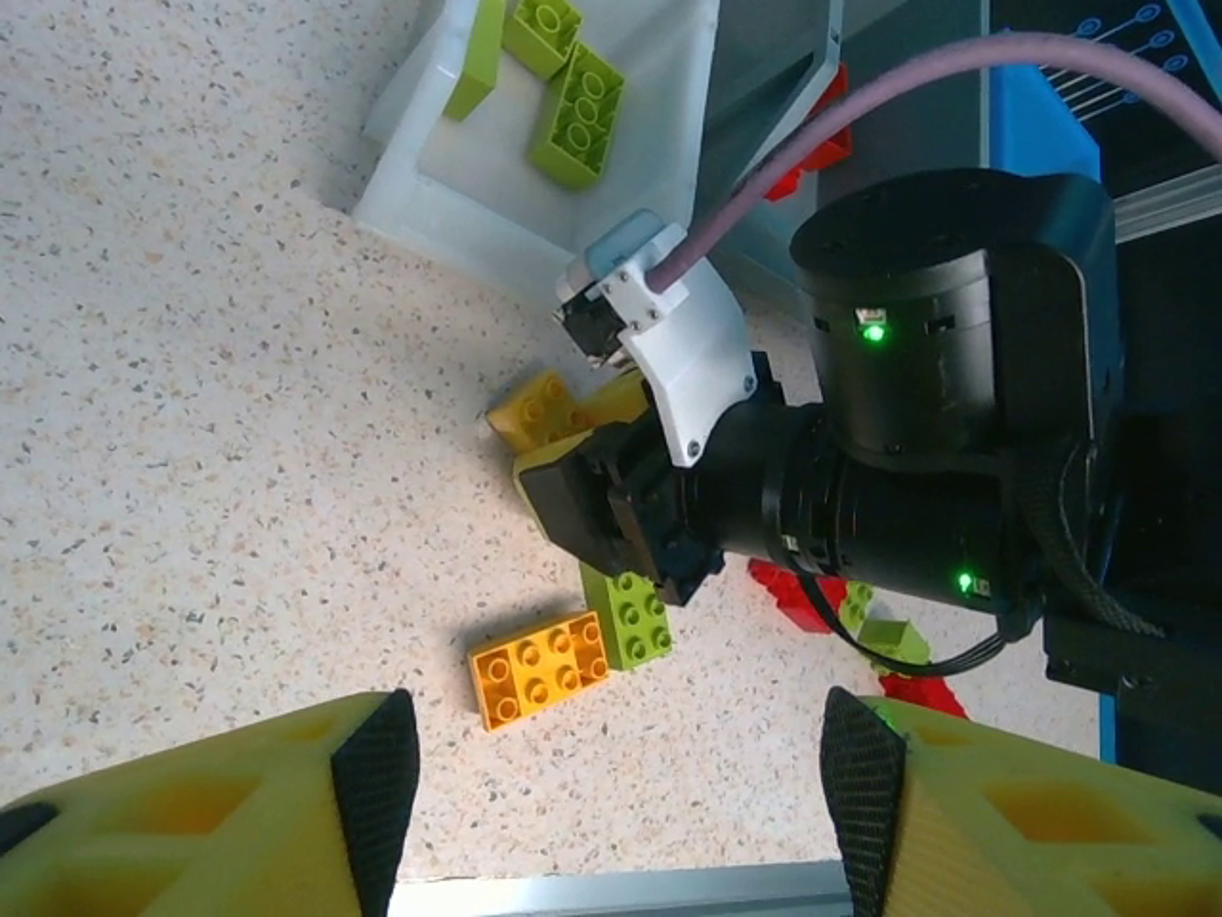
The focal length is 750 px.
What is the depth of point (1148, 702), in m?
0.177
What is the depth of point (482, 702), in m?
0.294
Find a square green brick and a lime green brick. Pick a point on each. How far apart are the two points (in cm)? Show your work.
Square green brick: at (541, 29), depth ≈ 34.8 cm
Lime green brick: at (575, 128), depth ≈ 35.7 cm
Offset in the image plane ≈ 4.6 cm
Depth offset = 35.7 - 34.8 = 0.9 cm
Total distance = sqrt(offset in the image plane^2 + depth offset^2) = sqrt(4.6^2 + 0.9^2) = 4.7 cm
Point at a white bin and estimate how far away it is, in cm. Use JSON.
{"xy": [461, 170], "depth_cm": 33.7}
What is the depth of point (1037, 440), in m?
0.176
